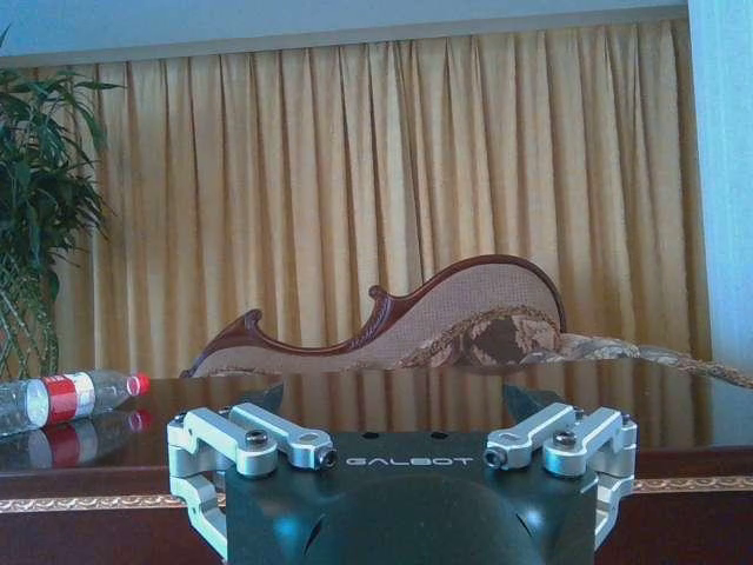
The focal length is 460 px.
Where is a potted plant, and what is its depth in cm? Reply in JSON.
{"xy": [51, 200], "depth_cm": 191.5}
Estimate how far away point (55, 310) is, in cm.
252.8
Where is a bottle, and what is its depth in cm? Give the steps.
Location: (35, 403)
Opposite edges: (68, 373), (76, 418)
Size in the image = sqrt((76 - 68)^2 + (418 - 373)^2) = 46 px
Real size: about 5.8 cm
Distance from the camera = focal length * real size / size in the image = 460 * 5.8 / 46 = 58.0 cm
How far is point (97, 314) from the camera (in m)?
2.55
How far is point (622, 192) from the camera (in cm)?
243.8
